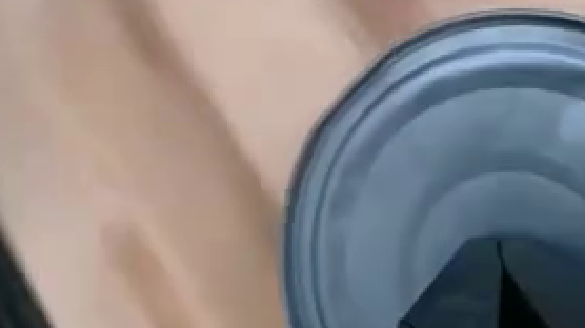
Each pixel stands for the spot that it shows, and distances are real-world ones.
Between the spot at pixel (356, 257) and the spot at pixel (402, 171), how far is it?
1.6 cm.
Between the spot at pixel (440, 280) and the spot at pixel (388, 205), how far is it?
2.6 cm.
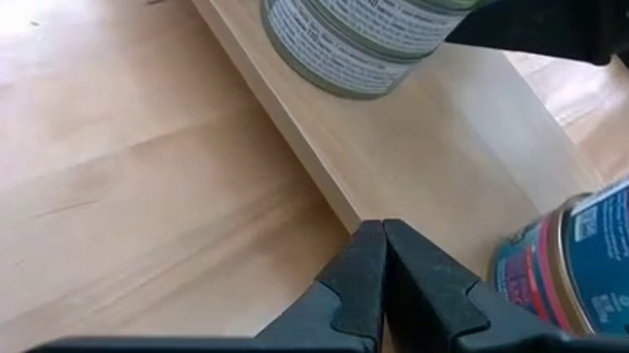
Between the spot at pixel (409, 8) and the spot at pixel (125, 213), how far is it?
14.4 cm.
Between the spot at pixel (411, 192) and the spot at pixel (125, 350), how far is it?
20.1 cm.
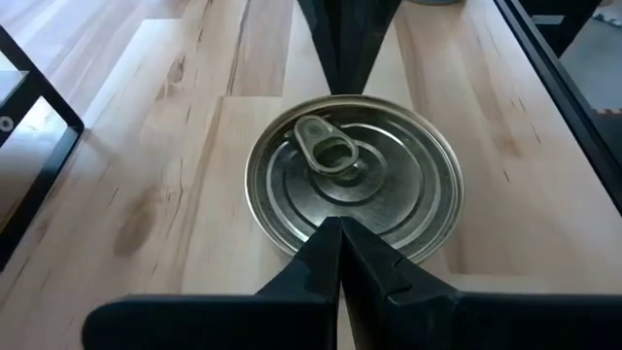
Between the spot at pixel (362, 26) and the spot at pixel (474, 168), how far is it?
10.1 cm.
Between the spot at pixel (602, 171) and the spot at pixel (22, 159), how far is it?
33.2 cm.
